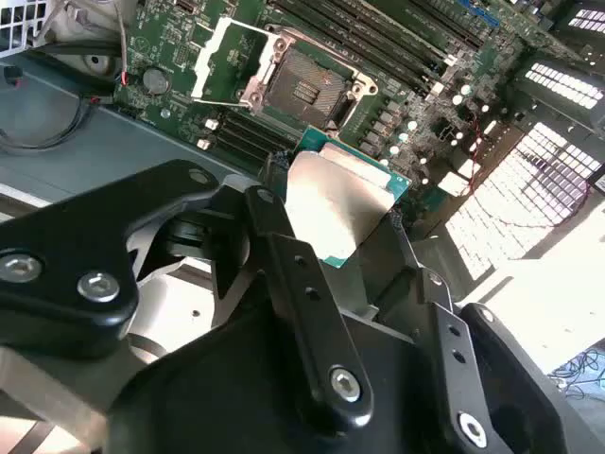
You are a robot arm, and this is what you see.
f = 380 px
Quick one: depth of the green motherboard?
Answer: Somewhere near 30.7 cm.
